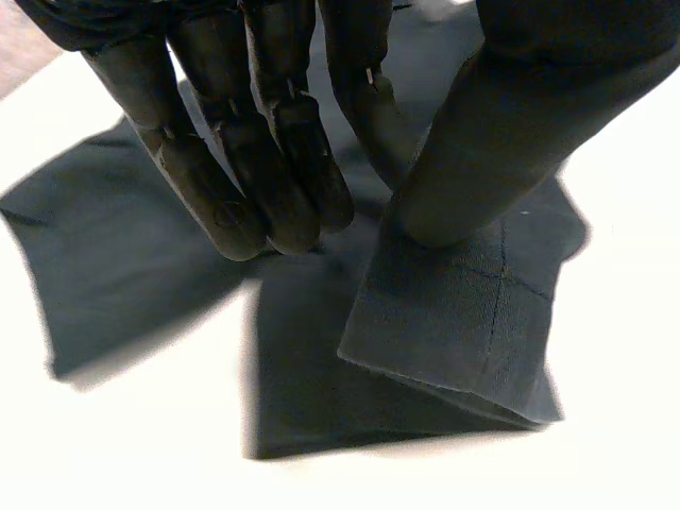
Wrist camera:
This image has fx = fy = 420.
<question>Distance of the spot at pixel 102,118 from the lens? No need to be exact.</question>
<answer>20in</answer>
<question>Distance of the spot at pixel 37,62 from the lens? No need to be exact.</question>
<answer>25in</answer>
